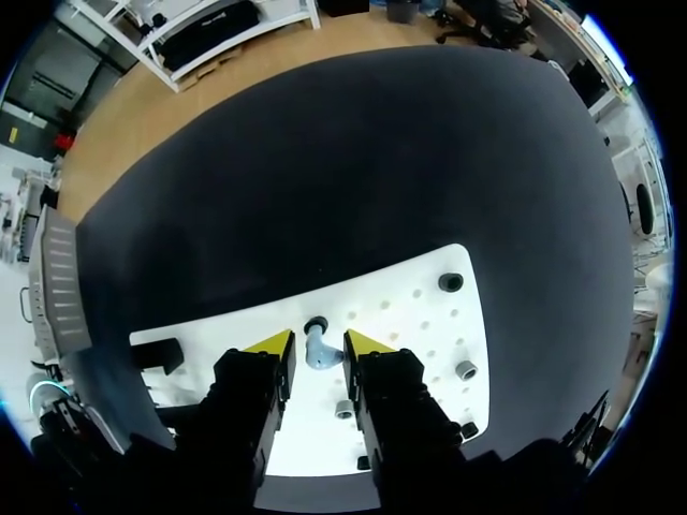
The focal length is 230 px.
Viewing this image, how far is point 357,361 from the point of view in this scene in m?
0.080

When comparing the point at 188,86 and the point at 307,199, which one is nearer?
the point at 307,199

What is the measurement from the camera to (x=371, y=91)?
146 millimetres

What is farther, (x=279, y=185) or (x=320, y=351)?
(x=279, y=185)

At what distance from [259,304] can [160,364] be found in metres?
0.099

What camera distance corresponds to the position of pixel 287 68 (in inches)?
40.17

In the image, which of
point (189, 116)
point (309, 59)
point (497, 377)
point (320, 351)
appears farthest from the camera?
point (189, 116)

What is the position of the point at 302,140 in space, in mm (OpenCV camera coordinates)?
(-19, -79, 149)

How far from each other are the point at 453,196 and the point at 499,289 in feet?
0.236

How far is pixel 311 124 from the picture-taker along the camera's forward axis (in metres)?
0.149

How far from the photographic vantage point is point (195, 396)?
136 mm

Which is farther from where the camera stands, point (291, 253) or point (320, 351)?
point (291, 253)

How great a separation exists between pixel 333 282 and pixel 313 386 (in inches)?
2.75

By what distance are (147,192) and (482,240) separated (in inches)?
11.40

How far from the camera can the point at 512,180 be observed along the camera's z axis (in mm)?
126

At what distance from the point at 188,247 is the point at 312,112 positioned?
14.1cm

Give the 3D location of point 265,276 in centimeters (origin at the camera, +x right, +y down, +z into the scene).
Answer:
(-4.1, 1.7, 14.3)

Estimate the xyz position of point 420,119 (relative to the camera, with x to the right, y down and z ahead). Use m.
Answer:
(0.068, -0.097, 0.139)

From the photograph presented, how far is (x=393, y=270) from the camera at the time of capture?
12.8 centimetres

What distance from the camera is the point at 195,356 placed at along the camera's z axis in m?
0.139

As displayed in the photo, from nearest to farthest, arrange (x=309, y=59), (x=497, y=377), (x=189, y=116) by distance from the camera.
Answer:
(x=497, y=377) < (x=309, y=59) < (x=189, y=116)

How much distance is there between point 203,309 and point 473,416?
0.726ft

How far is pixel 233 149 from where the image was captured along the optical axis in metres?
0.156
